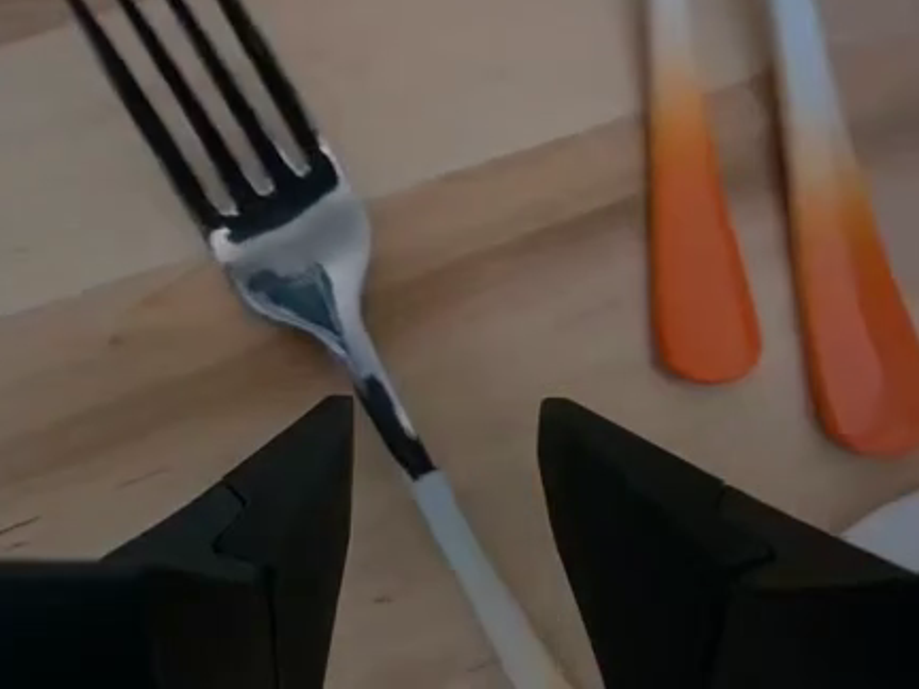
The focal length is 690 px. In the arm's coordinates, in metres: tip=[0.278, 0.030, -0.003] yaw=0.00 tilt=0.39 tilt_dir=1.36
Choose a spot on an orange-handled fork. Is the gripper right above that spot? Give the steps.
Orange-handled fork: at (324, 307)
Spot straight below the gripper: (444, 424)
Error right in the image ~ -0.021 m
Error up in the image ~ 0.020 m
Image right, in the arm's axes = (cos(yaw), sin(yaw)) = (cos(0.00), sin(0.00)) = (1.000, 0.000)
Image up, in the arm's axes = (-sin(yaw), cos(yaw)) = (0.000, 1.000)
Move = error right * image right + error up * image up = -0.021 * (1.000, 0.000) + 0.020 * (0.000, 1.000) = (-0.021, 0.020) m
New position = tip + move = (0.278, 0.030) + (-0.021, 0.020) = (0.257, 0.050) m
Length of the move = sqrt((-0.021)**2 + 0.020**2) = 0.029 m
Lined up (within 0.02 m)? 0.029 >= 0.02, so no
